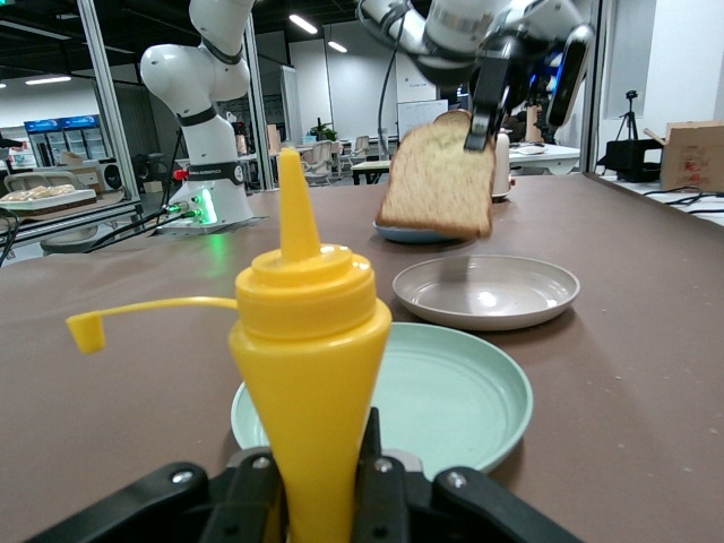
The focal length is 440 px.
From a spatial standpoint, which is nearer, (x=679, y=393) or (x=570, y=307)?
(x=679, y=393)

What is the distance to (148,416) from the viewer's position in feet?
1.078

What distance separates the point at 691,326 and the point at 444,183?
27.8 centimetres

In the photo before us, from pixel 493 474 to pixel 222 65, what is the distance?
0.972m

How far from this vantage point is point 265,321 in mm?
94

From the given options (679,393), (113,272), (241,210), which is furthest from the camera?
(241,210)

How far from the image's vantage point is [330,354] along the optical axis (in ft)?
0.310

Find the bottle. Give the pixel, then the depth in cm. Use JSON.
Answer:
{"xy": [309, 373], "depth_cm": 9.5}

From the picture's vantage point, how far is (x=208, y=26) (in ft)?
2.850

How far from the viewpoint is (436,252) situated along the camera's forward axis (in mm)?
695

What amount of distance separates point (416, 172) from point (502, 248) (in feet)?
0.827

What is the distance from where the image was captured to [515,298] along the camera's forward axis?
481mm

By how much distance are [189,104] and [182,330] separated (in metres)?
0.646

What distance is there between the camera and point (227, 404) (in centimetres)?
33.7

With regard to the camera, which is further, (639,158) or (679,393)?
(639,158)

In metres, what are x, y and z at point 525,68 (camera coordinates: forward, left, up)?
(0.448, -0.166, 0.212)

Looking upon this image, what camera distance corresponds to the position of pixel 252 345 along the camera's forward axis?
0.096 m

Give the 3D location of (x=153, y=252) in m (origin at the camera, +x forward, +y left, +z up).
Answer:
(0.832, 0.404, 0.040)
